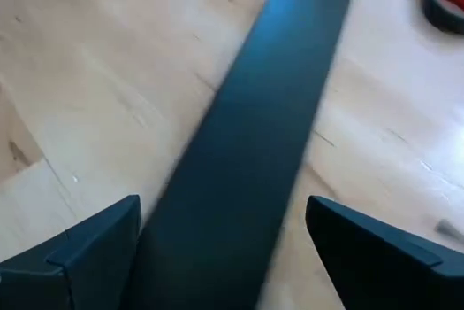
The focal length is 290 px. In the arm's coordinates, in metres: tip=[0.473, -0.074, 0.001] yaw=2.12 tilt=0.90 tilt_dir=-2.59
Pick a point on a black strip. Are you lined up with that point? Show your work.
Black strip: at (212, 229)
Where the gripper would land, going straight down: (225, 218)
Offset right in the image ≈ -0.005 m
Offset up in the image ≈ -0.005 m
Image right, in the arm's axes = (cos(yaw), sin(yaw)) = (cos(2.12), sin(2.12)) = (-0.522, 0.853)
Image up, in the arm's axes = (-sin(yaw), cos(yaw)) = (-0.853, -0.522)
Move = offset right · image right + offset up · image up = -0.005 · (-0.522, 0.853) + (-0.005) · (-0.853, -0.522) = (0.007, -0.002) m
Goal = tip + move = (0.473, -0.074) + (0.007, -0.002) = (0.480, -0.076) m
Length of the move = √(0.007² + (-0.002)²) = 0.007 m
Lined up (within 0.02 m)? 0.007 < 0.02, so yes
